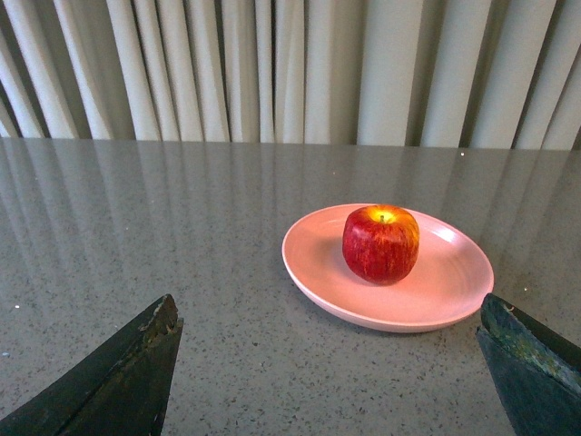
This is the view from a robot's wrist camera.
<question>How far from the plate at [454, 291] is the apple at [381, 243] (inches)? Write numbers in words.</question>
<answer>Four inches.</answer>
<question>check: width of the apple < 4 inches?</question>
<answer>Yes.</answer>
